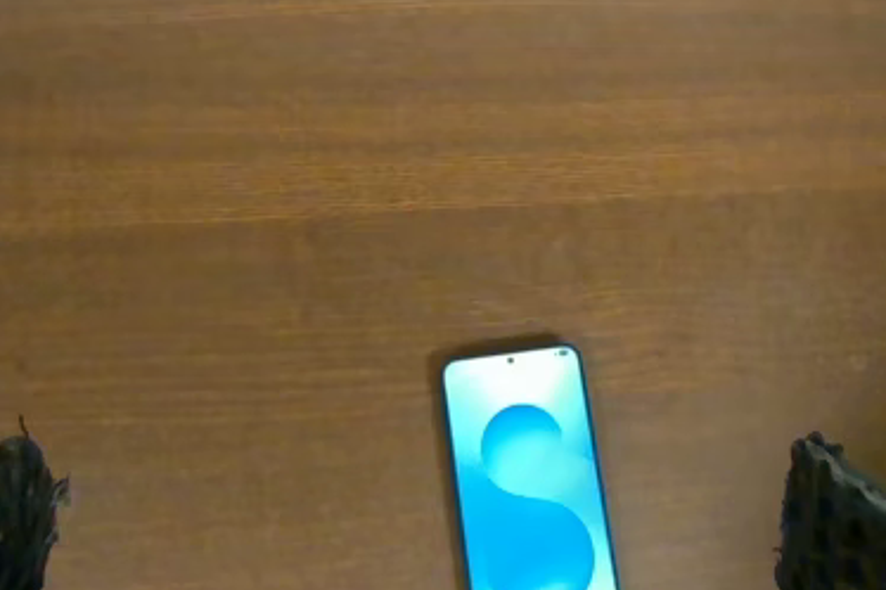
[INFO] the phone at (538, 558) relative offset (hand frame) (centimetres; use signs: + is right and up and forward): +5.3, -25.2, +19.9
